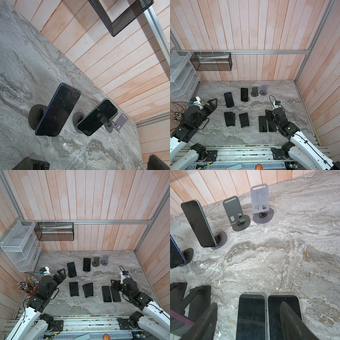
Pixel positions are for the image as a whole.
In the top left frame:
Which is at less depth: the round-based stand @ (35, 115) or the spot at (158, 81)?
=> the round-based stand @ (35, 115)
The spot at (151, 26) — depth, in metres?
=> 0.44 m
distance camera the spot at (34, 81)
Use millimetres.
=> 402 mm
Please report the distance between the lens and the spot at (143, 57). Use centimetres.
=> 57 cm
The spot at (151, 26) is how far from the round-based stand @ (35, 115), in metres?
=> 0.49 m
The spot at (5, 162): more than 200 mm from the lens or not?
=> yes
